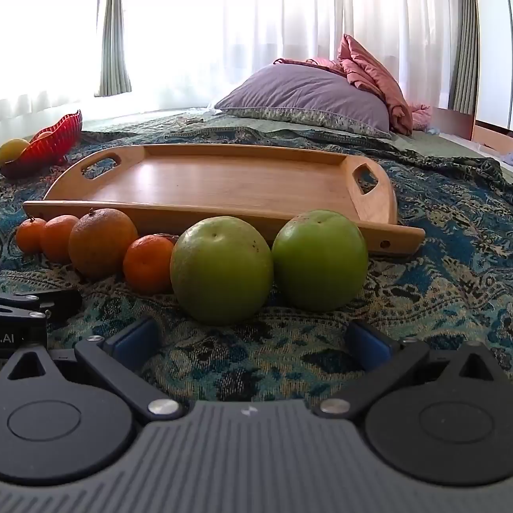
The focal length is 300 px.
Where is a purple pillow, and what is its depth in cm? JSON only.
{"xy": [306, 97], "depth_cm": 92.2}
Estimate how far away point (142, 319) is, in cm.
11.9
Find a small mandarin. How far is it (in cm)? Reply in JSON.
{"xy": [148, 263], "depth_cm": 16.4}
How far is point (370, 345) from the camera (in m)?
0.105
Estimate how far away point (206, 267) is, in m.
0.136
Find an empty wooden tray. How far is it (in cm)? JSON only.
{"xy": [231, 182], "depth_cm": 32.7}
